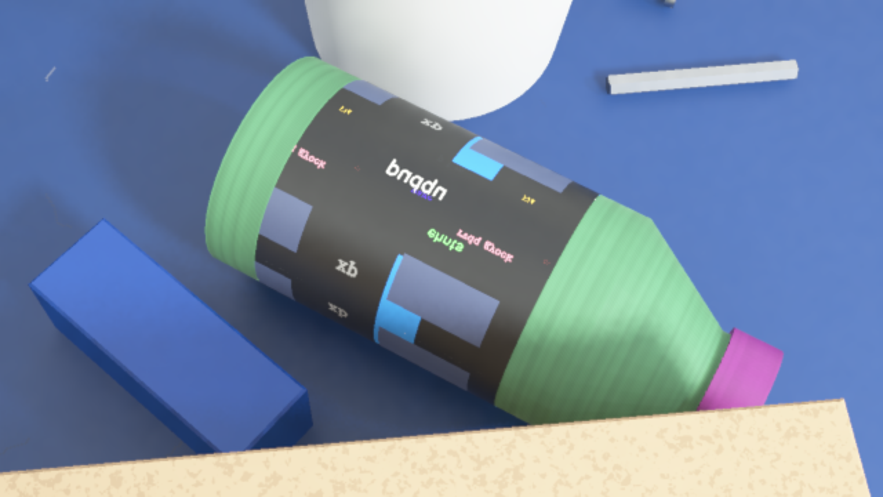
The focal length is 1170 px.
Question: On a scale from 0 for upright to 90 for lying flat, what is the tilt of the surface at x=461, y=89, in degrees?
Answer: Around 5°

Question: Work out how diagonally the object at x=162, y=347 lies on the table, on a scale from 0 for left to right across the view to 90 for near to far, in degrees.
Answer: Around 40°

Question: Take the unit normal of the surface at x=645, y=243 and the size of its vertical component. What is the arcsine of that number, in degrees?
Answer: Around 50°

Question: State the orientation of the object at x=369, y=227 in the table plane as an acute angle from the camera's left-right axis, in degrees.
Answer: Around 28°

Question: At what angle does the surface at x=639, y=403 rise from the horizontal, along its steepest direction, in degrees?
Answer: Around 69°

